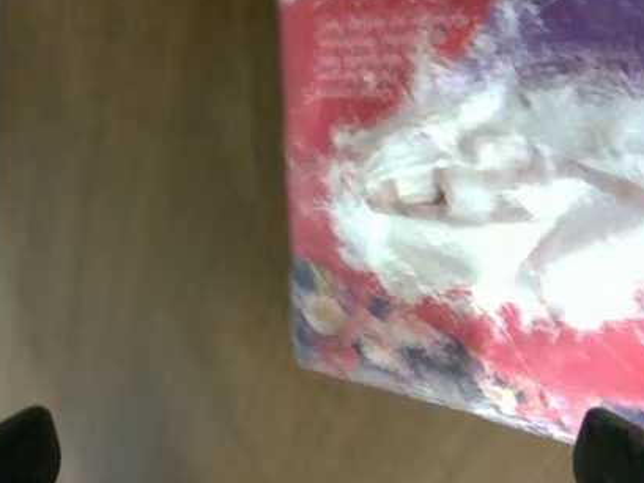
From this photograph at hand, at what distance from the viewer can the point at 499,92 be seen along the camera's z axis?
0.111 meters

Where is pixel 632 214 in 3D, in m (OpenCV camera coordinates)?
(0.065, -0.006, 0.108)

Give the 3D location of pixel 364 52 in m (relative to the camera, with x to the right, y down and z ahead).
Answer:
(0.010, -0.046, 0.126)

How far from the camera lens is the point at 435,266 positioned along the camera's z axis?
134mm

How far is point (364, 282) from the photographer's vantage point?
0.479 feet

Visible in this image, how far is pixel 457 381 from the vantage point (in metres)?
0.141

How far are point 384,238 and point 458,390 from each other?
4.8 cm

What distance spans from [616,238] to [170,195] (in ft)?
0.657

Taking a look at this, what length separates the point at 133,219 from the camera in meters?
0.271

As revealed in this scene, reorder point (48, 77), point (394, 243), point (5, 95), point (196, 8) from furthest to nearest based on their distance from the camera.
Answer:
1. point (5, 95)
2. point (48, 77)
3. point (196, 8)
4. point (394, 243)

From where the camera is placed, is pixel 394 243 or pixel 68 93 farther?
pixel 68 93

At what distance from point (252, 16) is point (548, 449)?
0.205 meters

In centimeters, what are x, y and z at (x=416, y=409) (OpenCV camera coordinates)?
(3.9, 7.0, 21.2)

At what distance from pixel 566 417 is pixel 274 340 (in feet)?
0.454

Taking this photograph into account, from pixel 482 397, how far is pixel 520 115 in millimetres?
76

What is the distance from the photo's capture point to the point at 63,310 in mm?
319

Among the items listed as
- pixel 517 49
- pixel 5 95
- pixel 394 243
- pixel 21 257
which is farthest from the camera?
pixel 21 257

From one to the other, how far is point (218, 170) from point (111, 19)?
0.312 ft

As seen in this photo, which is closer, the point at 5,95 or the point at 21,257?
the point at 5,95

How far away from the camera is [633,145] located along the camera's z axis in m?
0.104

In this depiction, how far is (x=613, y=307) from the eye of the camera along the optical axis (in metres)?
0.117

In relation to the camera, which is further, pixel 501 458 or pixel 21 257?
pixel 21 257

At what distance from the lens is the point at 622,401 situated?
0.123 metres
